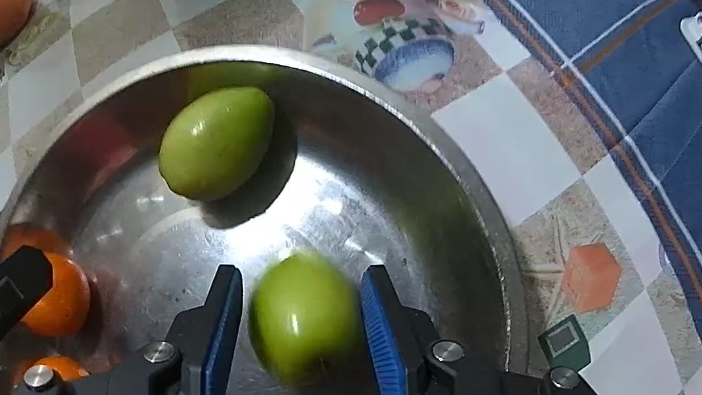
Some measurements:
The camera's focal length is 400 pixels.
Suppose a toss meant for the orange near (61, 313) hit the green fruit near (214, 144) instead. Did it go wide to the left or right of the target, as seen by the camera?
Right.
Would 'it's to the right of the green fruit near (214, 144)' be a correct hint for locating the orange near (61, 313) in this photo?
No.
